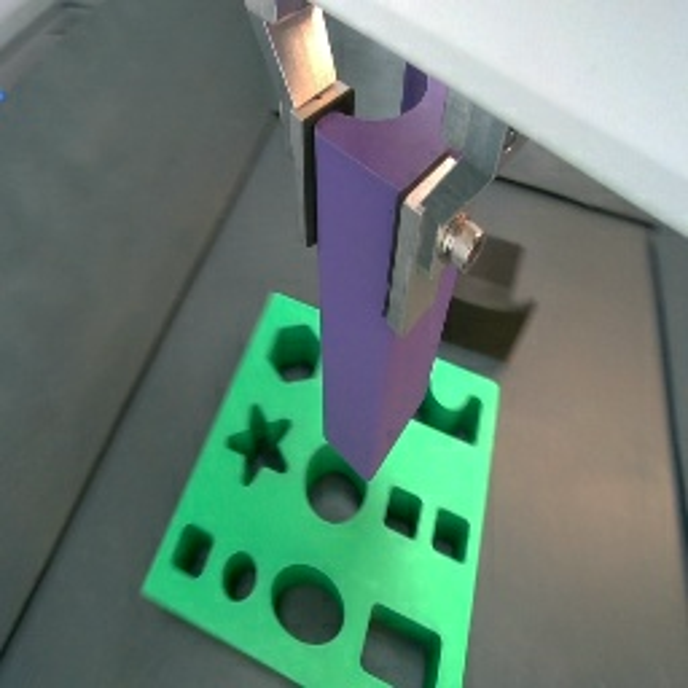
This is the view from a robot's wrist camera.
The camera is 381 millimetres above the table.
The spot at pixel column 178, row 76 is 99 millimetres above the table.
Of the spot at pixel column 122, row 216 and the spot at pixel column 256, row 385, the spot at pixel column 256, row 385 is lower.
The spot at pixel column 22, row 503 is 38 millimetres above the table.
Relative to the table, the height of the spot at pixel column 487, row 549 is 0 millimetres.
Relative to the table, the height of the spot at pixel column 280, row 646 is 49 millimetres.
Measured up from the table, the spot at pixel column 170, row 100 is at 92 millimetres.
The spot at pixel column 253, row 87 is 36 millimetres above the table.
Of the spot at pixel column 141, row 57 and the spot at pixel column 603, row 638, the spot at pixel column 603, row 638 is lower.
